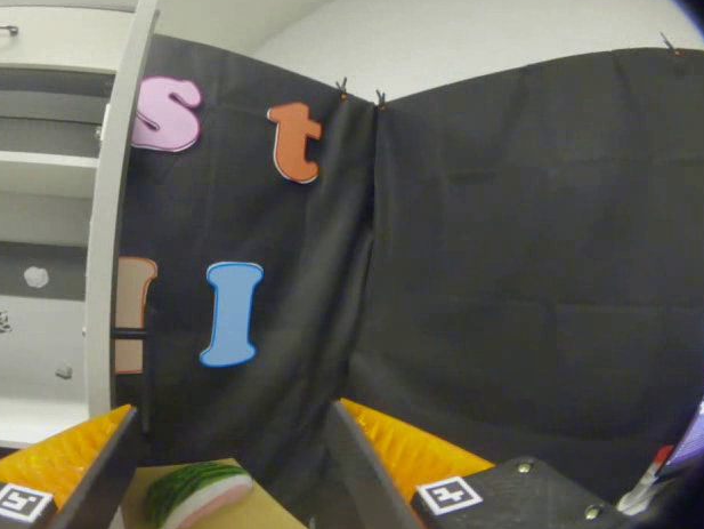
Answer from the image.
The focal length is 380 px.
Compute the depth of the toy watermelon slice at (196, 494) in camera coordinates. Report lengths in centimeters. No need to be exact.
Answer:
roughly 58 cm
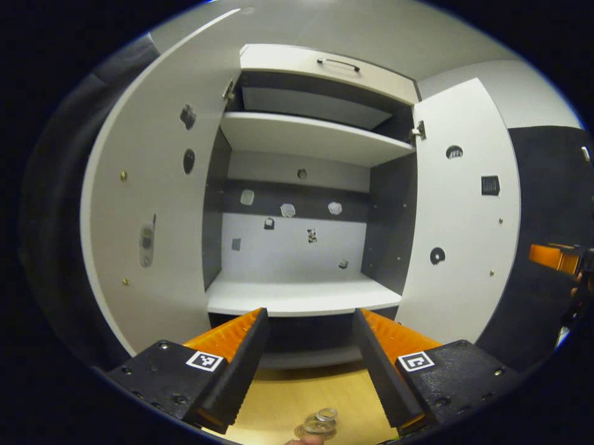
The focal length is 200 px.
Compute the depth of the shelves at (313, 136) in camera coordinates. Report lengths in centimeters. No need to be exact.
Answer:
roughly 43 cm
